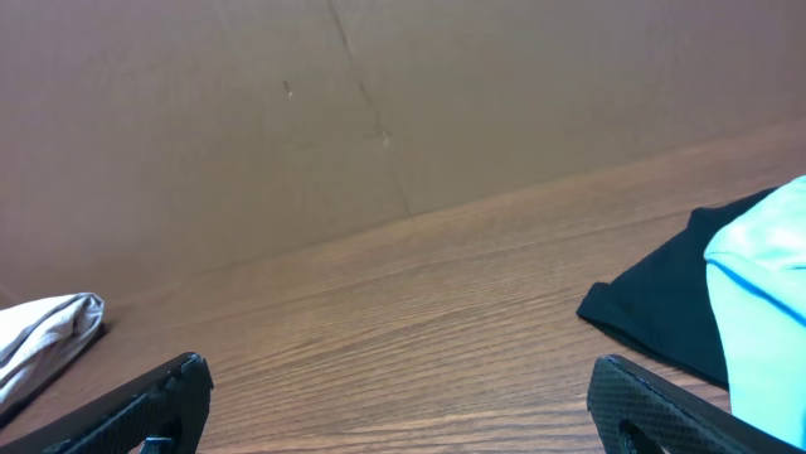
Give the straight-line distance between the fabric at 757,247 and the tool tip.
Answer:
From the end effector fingertips to the fabric at 757,247 it is 357 mm.
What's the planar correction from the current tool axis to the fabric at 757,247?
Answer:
The in-plane displacement from the gripper axis to the fabric at 757,247 amounts to 278 mm to the right and 76 mm down.
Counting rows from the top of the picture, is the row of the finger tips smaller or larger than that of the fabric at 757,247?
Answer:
The row number is larger for the finger tips.
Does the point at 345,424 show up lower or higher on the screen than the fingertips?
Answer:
In the shot, the point at 345,424 appears lower than the fingertips.
